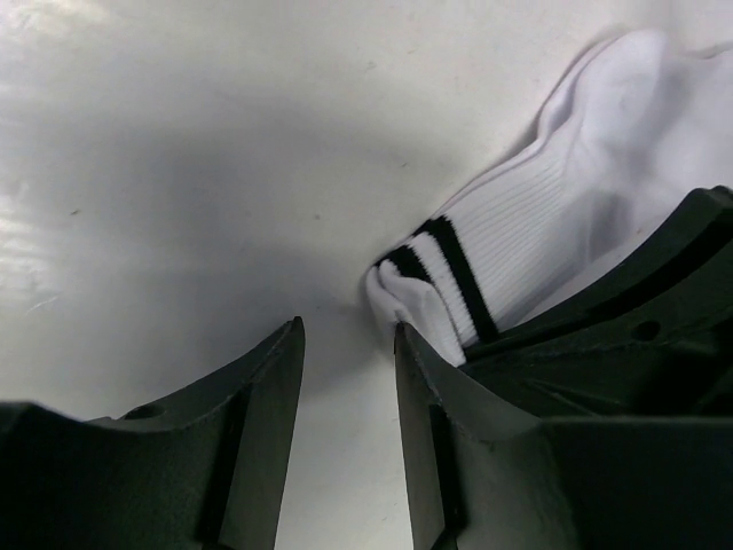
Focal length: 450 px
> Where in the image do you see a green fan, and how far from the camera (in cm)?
green fan not visible
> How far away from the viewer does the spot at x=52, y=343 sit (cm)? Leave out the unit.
11.7
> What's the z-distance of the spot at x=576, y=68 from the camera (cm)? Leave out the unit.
17.6
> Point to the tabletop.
x=173, y=172
